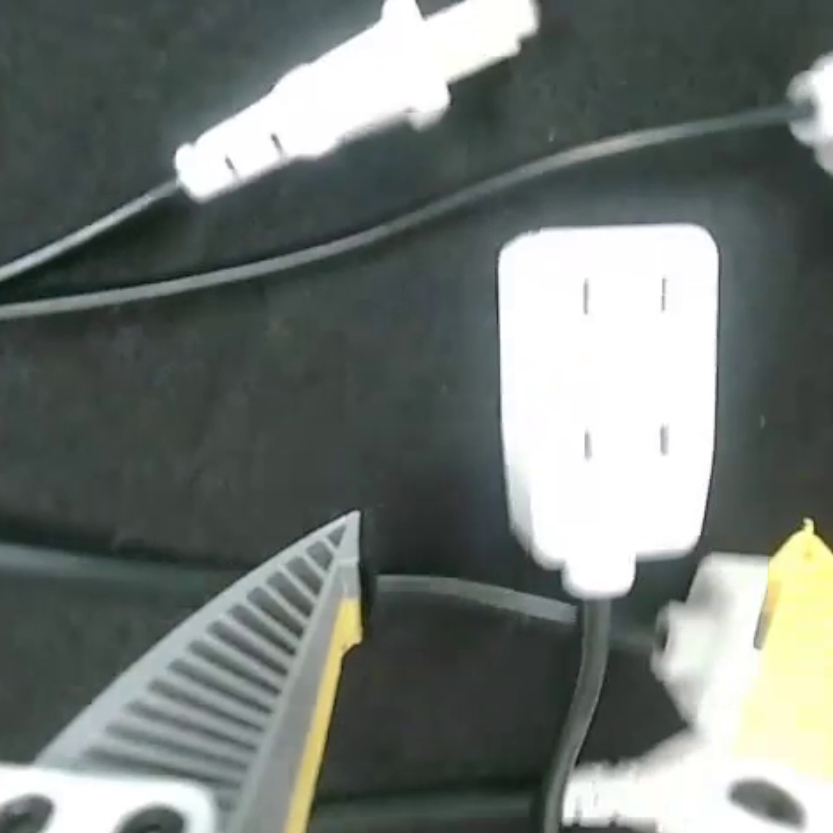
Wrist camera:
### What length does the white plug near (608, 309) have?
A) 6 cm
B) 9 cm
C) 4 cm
A)

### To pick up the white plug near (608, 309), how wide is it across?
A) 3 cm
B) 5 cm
A)

